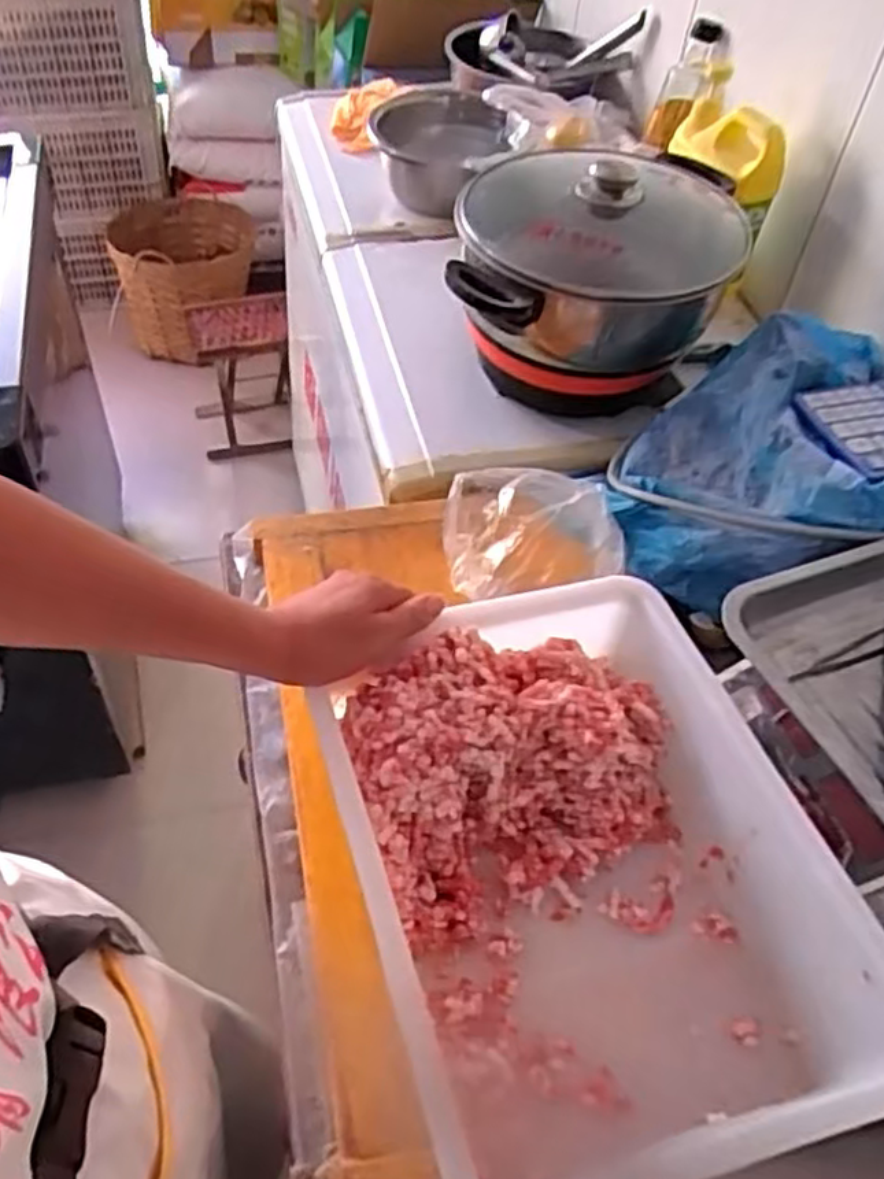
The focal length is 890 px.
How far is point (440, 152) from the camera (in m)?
1.245
